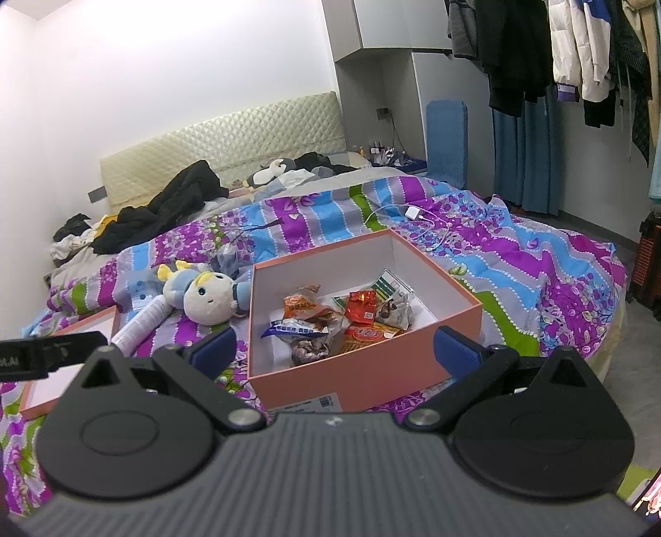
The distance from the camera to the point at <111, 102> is 159.6cm.
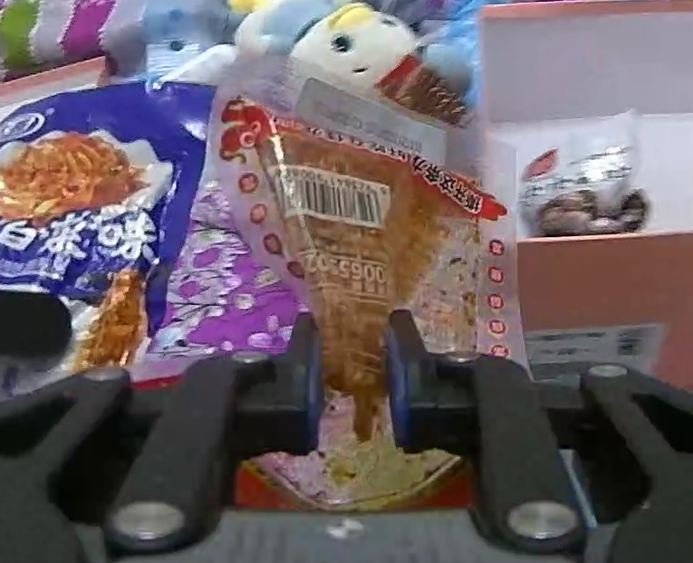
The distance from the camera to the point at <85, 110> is 25.1cm.
